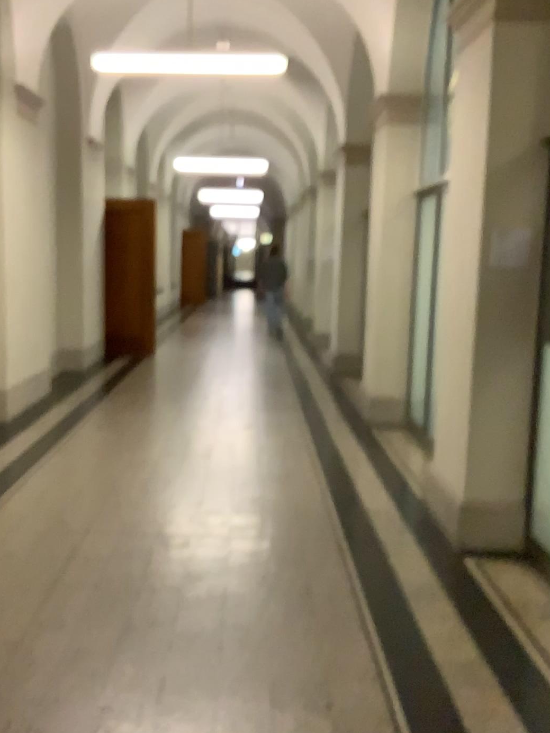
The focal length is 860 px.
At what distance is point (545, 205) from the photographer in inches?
185

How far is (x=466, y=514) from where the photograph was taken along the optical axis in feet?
15.5

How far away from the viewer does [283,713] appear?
9.60 ft

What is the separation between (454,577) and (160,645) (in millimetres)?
1593

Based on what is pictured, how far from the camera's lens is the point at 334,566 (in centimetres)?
432

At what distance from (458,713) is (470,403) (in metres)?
2.08

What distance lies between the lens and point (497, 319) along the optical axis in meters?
4.63

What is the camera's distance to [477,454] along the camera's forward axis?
4.72m

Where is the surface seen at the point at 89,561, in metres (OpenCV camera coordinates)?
(-0.92, 0.97, 4.23)

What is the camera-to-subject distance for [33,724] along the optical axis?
278 cm

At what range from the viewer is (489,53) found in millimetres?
4525

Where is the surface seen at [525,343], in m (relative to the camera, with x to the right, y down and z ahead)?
(1.33, -0.12, 4.62)

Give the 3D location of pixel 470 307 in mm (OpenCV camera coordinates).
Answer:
(1074, -322, 4788)

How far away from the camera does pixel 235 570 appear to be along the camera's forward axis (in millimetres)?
4212
